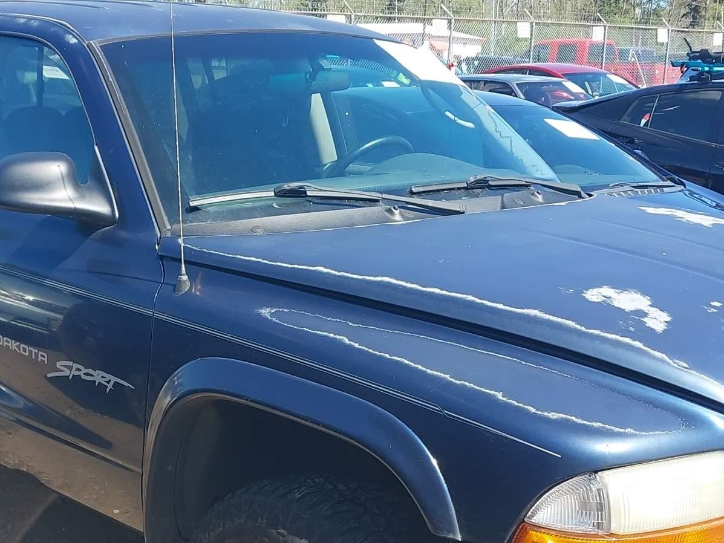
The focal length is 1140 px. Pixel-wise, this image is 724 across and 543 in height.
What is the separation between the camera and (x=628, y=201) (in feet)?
12.3

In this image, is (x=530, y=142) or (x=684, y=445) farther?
(x=530, y=142)

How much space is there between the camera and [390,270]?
8.96 feet

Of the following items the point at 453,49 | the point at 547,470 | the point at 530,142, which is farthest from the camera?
the point at 453,49

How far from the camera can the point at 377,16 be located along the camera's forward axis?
2478cm

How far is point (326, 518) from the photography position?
2504mm

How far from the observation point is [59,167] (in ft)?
10.0

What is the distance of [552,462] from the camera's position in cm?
218

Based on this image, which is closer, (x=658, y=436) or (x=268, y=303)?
(x=658, y=436)

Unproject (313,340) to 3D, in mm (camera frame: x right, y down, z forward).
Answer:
(-112, 156, 2584)

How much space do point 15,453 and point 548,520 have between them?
196cm

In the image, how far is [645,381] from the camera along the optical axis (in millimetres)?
2345

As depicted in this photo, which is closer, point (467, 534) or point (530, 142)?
point (467, 534)

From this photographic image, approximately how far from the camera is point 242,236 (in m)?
3.00

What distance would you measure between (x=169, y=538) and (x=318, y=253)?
88 centimetres

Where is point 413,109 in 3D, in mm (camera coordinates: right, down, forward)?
(163, -524, 3839)

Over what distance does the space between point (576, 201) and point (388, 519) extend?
1.46 m

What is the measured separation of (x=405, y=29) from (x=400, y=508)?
15666 millimetres

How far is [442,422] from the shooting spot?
2307mm

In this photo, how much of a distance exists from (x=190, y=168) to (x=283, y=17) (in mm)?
1033

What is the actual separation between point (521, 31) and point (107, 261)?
73.8 ft

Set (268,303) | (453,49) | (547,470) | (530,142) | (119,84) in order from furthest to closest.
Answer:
(453,49), (530,142), (119,84), (268,303), (547,470)

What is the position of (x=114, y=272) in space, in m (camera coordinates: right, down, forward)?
(-0.67, 0.00, 3.05)
